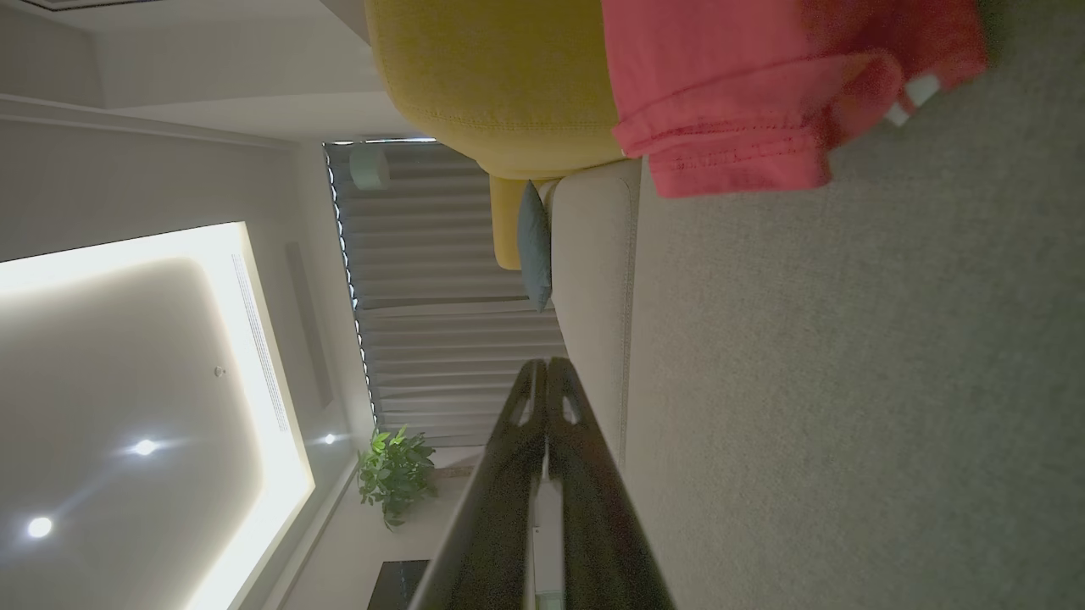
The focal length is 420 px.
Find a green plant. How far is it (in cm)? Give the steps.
Position in the image: (393, 474)
Endpoints: (361, 501), (424, 445)
Apparent size = sqrt((424 - 361)^2 + (501 - 445)^2) = 84 px
Actual size ≈ 75.2 cm
Depth = focal length * actual size / apparent size = 420 * 75.2 / 84 = 376.0 cm
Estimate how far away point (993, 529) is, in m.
0.106
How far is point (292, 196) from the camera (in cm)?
351.5
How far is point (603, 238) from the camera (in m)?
0.696
